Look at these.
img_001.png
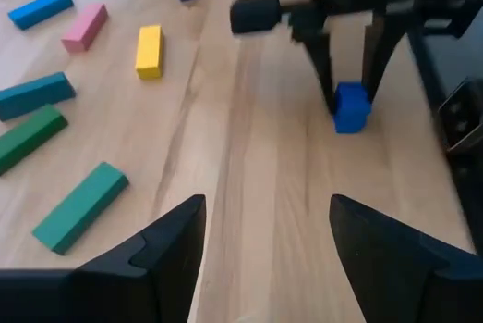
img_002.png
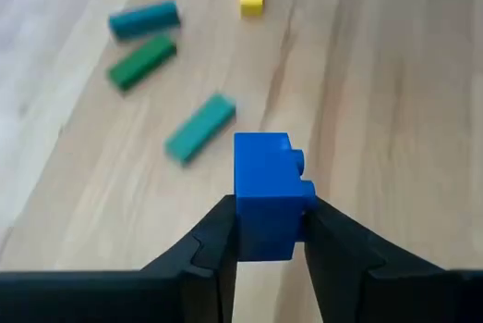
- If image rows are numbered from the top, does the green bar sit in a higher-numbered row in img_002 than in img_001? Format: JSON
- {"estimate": "no"}
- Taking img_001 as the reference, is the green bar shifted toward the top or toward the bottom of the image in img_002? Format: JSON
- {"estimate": "toward the top"}
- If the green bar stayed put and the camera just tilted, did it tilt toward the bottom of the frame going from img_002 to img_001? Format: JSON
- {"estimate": "no"}
